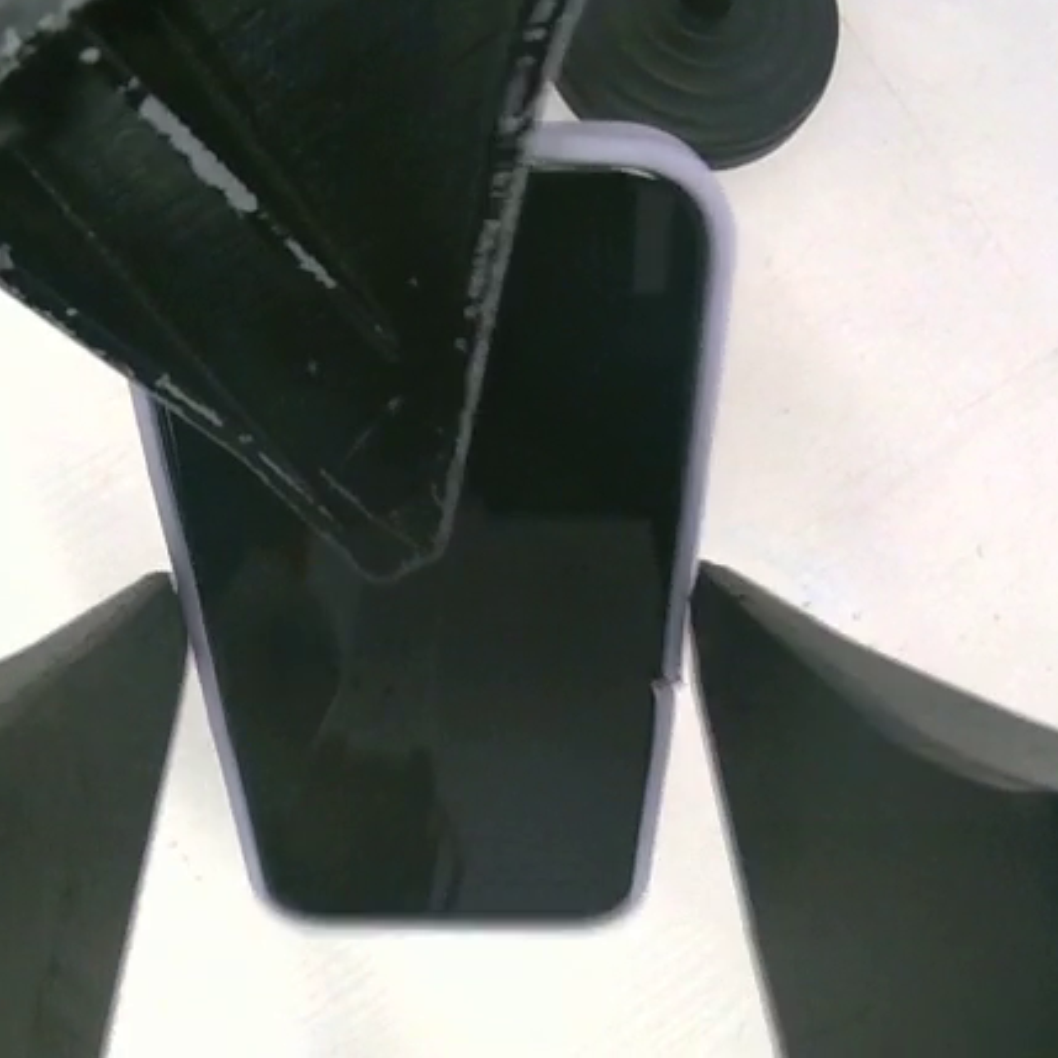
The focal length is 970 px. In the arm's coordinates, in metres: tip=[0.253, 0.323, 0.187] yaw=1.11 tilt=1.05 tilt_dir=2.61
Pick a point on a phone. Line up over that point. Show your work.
Phone: at (440, 736)
Spot straight below the gripper: (438, 592)
Gap right in the picture ≈ 0.001 m
Gap up in the picture ≈ -0.023 m
Picture right, in the arm's axes = (cos(yaw), sin(yaw)) = (cos(1.11), sin(1.11)) = (0.445, 0.896)
Picture up, in the arm's axes = (-sin(yaw), cos(yaw)) = (-0.896, 0.445)
Move = gap right · picture right + gap up · picture up = 0.001 · (0.445, 0.896) + (-0.023) · (-0.896, 0.445) = (0.021, -0.009) m
New position = tip + move = (0.253, 0.323) + (0.021, -0.009) = (0.274, 0.314) m
Distance to move = √(0.021² + (-0.009)²) = 0.023 m
Already lined up (within 0.02 m)? 0.023 ≥ 0.02, so no
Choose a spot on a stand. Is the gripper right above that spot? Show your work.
Stand: at (709, 45)
Spot straight below the gripper: (438, 592)
Gap right in the picture ≈ 0.111 m
Gap up in the picture ≈ 0.199 m
Picture right, in the arm's axes = (cos(yaw), sin(yaw)) = (cos(1.11), sin(1.11)) = (0.445, 0.896)
Picture up, in the arm's axes = (-sin(yaw), cos(yaw)) = (-0.896, 0.445)
Move = gap right · picture right + gap up · picture up = 0.111 · (0.445, 0.896) + 0.199 · (-0.896, 0.445) = (-0.129, 0.188) m
New position = tip + move = (0.253, 0.323) + (-0.129, 0.188) = (0.124, 0.511) m
Distance to move = √((-0.129)² + 0.188²) = 0.228 m
Lined up (within 0.02 m)? 0.228 ≥ 0.02, so no
